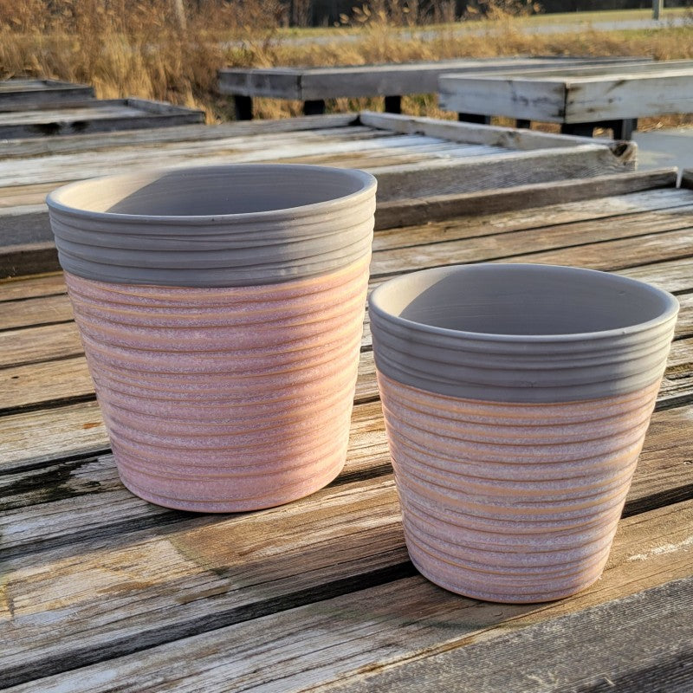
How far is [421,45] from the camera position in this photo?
9391 millimetres

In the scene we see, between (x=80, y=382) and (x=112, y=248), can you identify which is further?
(x=80, y=382)

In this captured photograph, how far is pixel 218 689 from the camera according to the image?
28.6 inches

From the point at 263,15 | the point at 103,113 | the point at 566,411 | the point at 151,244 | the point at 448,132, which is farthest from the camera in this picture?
the point at 263,15

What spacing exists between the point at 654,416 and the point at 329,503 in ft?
1.67

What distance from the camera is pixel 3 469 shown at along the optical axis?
1.14 meters

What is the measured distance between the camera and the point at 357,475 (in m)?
1.10

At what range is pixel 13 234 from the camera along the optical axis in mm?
2096

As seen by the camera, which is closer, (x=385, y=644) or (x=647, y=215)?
(x=385, y=644)

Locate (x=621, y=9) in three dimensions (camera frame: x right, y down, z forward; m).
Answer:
(7.48, -9.17, 24.56)

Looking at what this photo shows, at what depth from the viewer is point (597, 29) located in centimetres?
1609

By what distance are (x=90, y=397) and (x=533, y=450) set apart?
2.66ft

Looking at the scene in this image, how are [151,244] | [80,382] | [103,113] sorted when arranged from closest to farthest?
[151,244] → [80,382] → [103,113]

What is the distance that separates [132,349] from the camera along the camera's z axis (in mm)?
926

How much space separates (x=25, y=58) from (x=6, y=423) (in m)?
6.08

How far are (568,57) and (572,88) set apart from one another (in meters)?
3.57

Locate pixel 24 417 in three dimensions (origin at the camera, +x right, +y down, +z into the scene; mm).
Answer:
(-461, 101, 1293)

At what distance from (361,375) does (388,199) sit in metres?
1.12

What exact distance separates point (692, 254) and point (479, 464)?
1.44 m

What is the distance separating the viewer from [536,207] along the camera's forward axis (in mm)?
2520

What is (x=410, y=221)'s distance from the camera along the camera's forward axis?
7.81 feet

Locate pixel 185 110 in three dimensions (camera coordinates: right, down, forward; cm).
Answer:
(-71, -104, 398)

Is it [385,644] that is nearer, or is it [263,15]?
[385,644]
